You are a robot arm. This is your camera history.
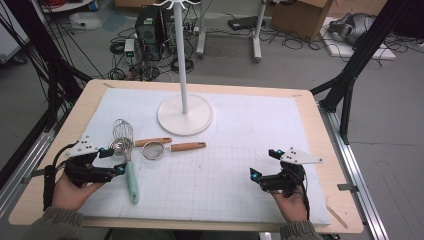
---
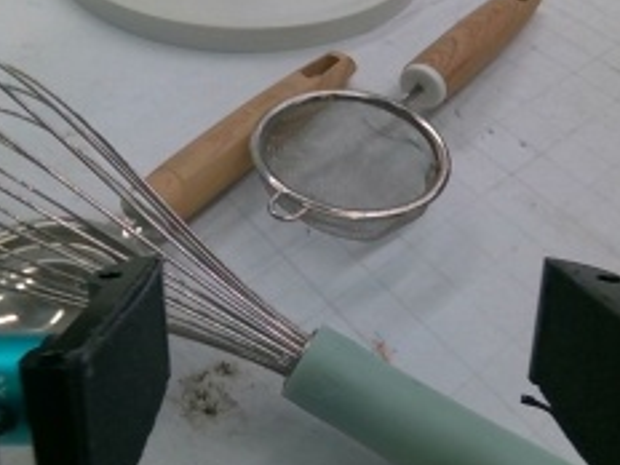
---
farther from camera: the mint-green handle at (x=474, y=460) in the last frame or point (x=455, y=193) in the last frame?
Point (x=455, y=193) in the last frame.
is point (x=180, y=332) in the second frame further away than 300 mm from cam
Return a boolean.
False
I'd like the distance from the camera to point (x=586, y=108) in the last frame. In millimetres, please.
269 mm.
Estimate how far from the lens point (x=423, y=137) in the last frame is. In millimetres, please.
220 mm.
